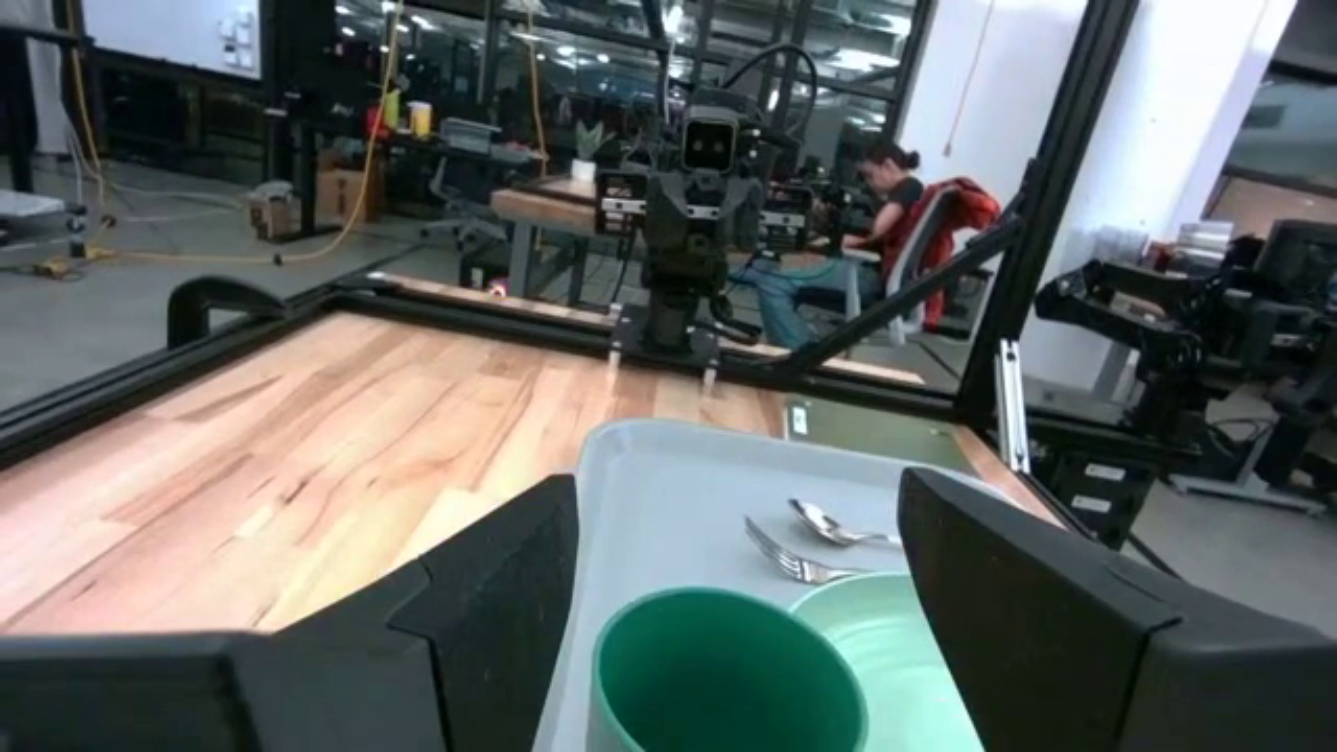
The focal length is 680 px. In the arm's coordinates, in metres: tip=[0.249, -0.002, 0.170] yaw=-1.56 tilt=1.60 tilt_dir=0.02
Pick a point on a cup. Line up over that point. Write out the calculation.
Cup: at (719, 669)
Where the gripper would land: below the picture
Offset right in the picture ≈ 0.027 m
Offset up in the picture ≈ 0.092 m
Picture right, in the arm's axes = (cos(yaw), sin(yaw)) = (cos(-1.56), sin(-1.56)) = (0.011, -1.000)
Picture up, in the arm's axes = (-sin(yaw), cos(yaw)) = (1.000, 0.011)
Move = offset right × picture right + offset up × picture up = 0.027 × (0.011, -1.000) + 0.092 × (1.000, 0.011) = (0.092, -0.026) m
Target = tip + move = (0.249, -0.002) + (0.092, -0.026) = (0.341, -0.028) m
Distance to move = √(0.092² + (-0.026)²) = 0.096 m
Lined up already (within 0.02 m)? 0.096 ≥ 0.02, so no
